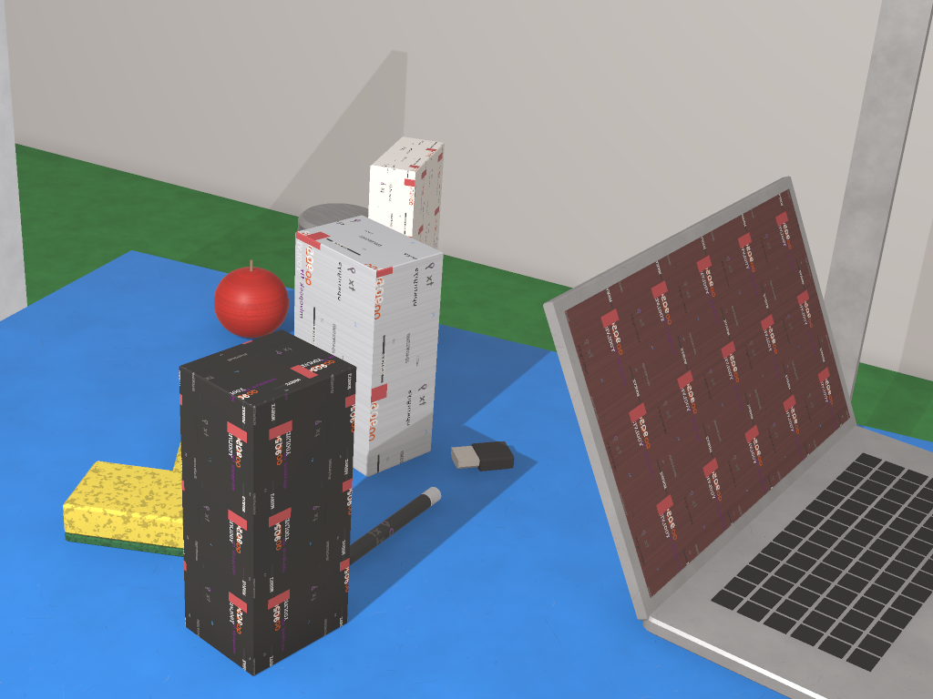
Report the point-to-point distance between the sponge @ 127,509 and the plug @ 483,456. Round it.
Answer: approx. 28 cm
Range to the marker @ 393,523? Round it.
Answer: approx. 99 cm
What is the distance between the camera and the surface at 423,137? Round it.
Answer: approx. 378 cm
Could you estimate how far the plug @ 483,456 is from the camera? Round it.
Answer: approx. 108 cm
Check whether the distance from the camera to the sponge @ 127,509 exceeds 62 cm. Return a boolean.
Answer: true
